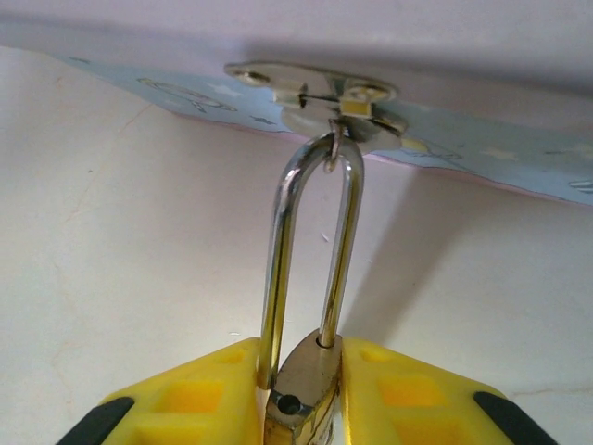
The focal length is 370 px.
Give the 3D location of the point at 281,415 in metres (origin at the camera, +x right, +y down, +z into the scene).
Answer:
(-0.003, 0.041, 0.077)

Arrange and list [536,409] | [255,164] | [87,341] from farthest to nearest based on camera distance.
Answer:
[87,341] → [255,164] → [536,409]

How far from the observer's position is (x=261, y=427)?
0.081 metres

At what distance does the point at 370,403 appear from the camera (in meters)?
0.061

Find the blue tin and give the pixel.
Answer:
(482,153)

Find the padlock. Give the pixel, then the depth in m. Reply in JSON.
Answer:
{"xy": [310, 385], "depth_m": 0.082}

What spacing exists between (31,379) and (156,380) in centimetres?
13.2

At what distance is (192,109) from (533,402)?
4.93 inches

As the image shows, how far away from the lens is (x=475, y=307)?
0.319 ft

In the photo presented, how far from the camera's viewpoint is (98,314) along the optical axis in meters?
0.145

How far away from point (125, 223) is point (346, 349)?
0.101 meters

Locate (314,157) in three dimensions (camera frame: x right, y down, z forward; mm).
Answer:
(3, -11, 62)

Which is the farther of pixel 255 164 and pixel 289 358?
pixel 255 164

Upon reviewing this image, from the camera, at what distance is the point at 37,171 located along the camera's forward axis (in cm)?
16.1

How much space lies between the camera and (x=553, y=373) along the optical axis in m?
0.090

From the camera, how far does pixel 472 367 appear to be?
0.097 meters

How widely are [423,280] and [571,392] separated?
0.043 m

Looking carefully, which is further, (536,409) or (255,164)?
(255,164)

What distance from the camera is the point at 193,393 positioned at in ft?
0.236
